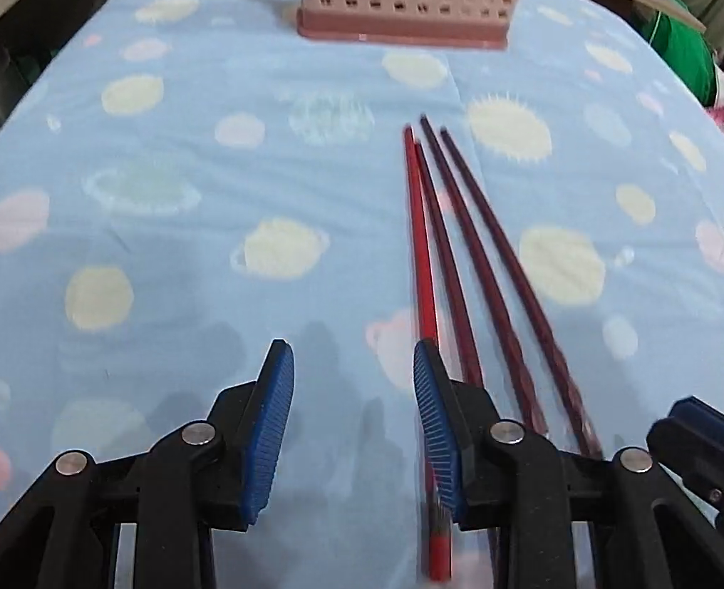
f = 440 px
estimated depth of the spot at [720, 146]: 32 cm
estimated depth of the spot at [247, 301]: 18 cm
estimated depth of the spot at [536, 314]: 20 cm
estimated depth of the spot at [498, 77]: 30 cm
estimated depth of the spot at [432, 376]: 11 cm
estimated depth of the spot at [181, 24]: 29 cm
